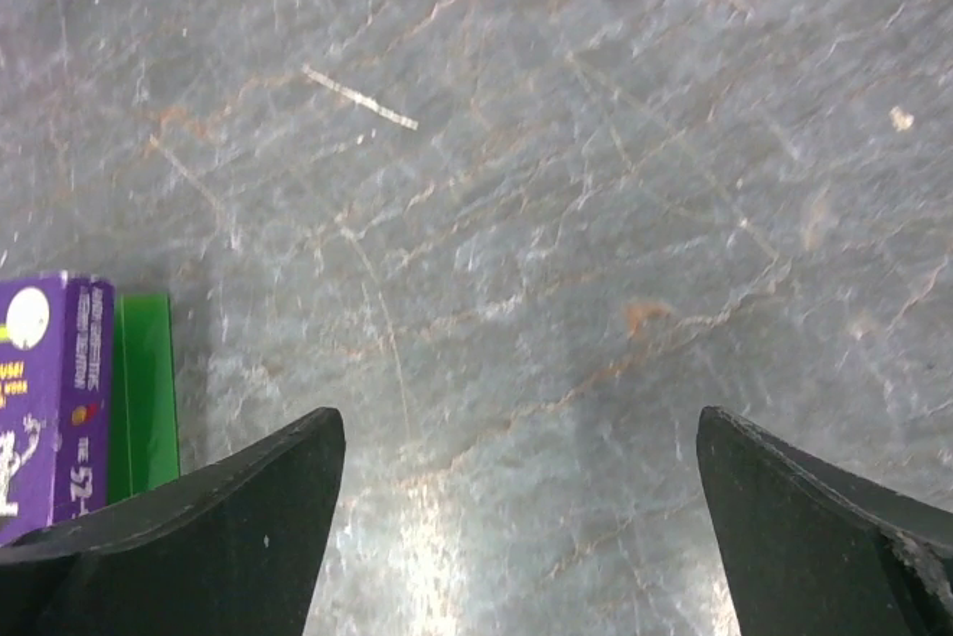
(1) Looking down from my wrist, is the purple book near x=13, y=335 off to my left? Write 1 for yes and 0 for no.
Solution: 1
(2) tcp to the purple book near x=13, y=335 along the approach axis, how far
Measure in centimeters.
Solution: 7.7 centimeters forward.
